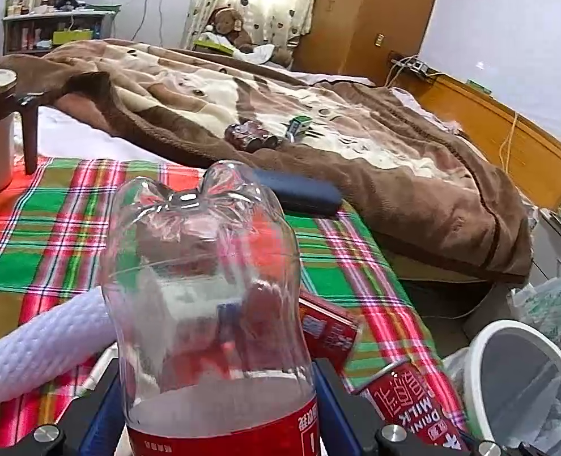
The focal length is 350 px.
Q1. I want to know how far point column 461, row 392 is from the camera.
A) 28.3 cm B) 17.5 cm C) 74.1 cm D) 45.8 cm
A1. A)

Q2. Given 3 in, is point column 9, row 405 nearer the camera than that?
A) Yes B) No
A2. B)

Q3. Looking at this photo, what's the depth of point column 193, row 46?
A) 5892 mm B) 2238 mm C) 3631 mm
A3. B)

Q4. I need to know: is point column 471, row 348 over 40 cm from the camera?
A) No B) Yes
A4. A)

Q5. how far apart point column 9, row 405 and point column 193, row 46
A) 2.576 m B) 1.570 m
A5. A)

